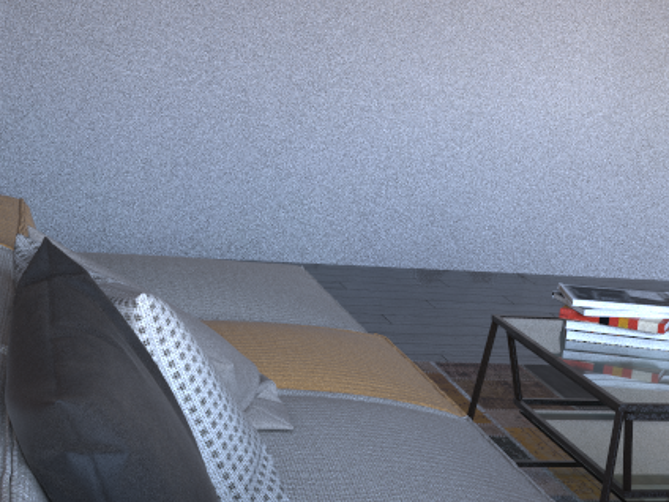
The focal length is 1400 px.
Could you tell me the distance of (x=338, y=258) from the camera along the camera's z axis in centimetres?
618

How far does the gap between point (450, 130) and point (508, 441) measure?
8.89ft

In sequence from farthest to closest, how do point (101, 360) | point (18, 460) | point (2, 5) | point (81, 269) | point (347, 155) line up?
point (347, 155) → point (2, 5) → point (81, 269) → point (101, 360) → point (18, 460)

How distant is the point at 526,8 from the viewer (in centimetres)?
615

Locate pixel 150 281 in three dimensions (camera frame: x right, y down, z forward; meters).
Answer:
(-0.43, 0.07, 3.40)

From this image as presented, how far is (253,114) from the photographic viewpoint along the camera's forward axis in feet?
19.7

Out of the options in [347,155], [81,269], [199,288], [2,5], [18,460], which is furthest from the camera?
[347,155]

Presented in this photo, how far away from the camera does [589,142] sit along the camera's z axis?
6324 millimetres

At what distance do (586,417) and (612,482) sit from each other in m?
0.55

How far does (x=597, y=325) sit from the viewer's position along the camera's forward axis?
3.09 meters

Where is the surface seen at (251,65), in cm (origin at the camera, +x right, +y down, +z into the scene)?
(-34, -78, 595)

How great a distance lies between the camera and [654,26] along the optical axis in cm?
629

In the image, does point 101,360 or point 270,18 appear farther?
point 270,18

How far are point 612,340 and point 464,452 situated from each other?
93 centimetres

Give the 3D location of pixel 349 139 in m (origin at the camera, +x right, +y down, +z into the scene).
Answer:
(0.07, -0.48, 6.09)

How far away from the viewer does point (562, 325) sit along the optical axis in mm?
3247

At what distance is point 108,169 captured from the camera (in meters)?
5.91

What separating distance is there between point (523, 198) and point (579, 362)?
346 cm

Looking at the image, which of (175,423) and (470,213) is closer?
(175,423)

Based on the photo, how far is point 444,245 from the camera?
6.27 metres

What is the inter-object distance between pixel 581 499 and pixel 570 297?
503mm

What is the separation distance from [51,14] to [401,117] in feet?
4.97

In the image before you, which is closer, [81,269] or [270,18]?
[81,269]
